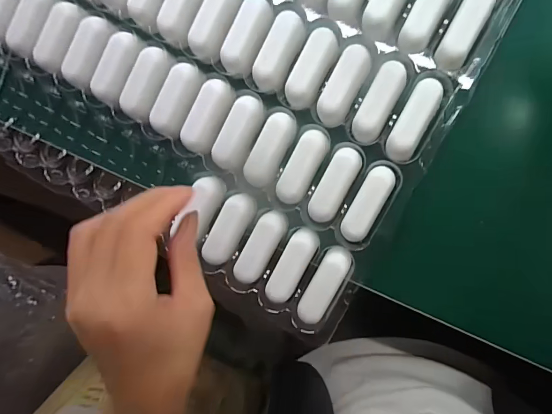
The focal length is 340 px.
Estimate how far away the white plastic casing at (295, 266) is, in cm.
27.8
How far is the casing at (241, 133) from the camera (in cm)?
28.1
